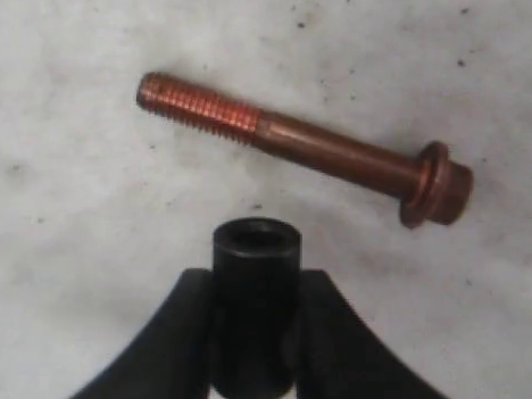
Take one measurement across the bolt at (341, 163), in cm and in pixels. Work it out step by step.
Physical size ≈ 6.4 cm
Opposite edges: (181, 123), (469, 196)
Size in pixels = sqrt((469 - 181)^2 + (196 - 123)^2) = 297 px
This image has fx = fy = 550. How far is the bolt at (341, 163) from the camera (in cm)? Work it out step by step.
Depth = focal length * physical size / size in pixels = 550 * 6.4 / 297 = 11.9 cm
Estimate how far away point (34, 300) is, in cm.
14.4
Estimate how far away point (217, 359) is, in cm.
11.0
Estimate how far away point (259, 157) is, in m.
0.131
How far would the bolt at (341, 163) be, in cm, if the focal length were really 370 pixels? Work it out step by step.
Depth = focal length * physical size / size in pixels = 370 * 6.4 / 297 = 8.0 cm
